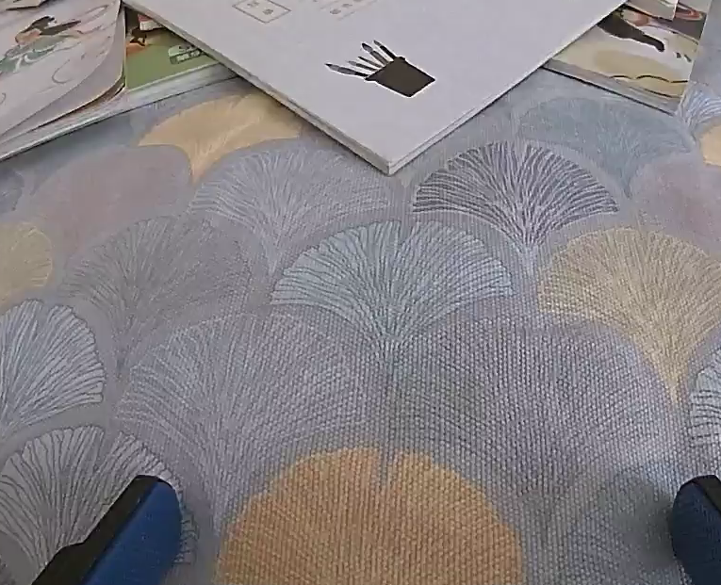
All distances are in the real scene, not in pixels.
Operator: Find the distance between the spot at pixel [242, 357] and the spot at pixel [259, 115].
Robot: Looks like 3.8 inches.
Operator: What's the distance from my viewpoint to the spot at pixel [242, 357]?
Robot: 5.1 inches, roughly.
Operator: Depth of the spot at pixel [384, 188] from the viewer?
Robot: 6.4 inches.
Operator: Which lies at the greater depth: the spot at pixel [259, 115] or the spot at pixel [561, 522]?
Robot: I'd go with the spot at pixel [259, 115].
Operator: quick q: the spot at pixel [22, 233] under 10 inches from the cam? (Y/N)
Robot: Y
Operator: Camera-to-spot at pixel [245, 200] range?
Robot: I'd say 6.5 inches.
